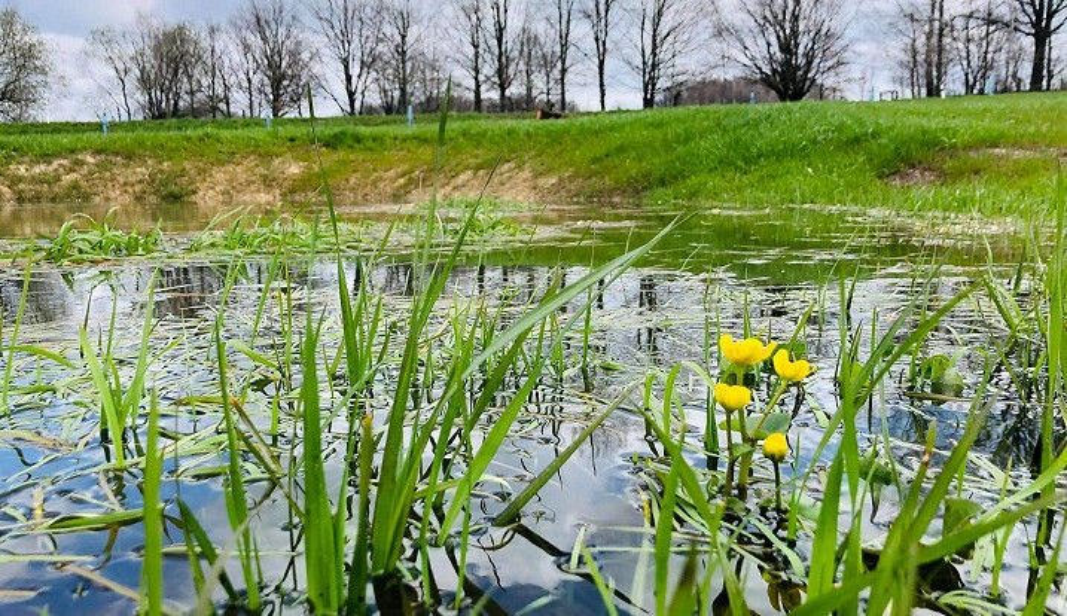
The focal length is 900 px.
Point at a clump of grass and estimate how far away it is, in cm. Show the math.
Pixel: (100, 240)
Edge pixels: (43, 243), (162, 238)
Apparent span = sqrt((162 - 43)^2 + (243 - 238)^2) = 119 px
Actual span ≈ 55.0 cm
Depth = focal length * actual span / apparent span = 900 * 55.0 / 119 = 416.0 cm
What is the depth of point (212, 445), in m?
1.59
